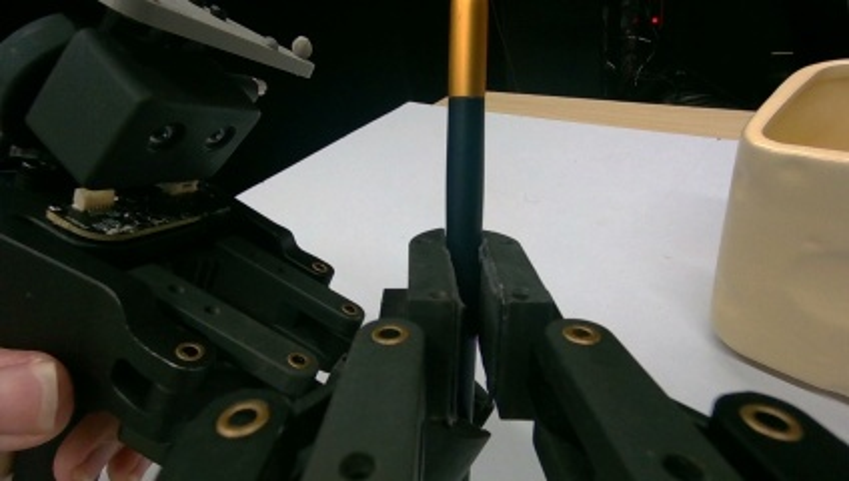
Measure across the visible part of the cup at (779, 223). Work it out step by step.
Real span ≈ 11.8 cm
Edge pixels: (779, 87), (779, 371)
Span in the image = 371 - 87 = 284 px
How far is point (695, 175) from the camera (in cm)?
32.5
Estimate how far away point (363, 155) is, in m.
0.52
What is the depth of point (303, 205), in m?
0.45
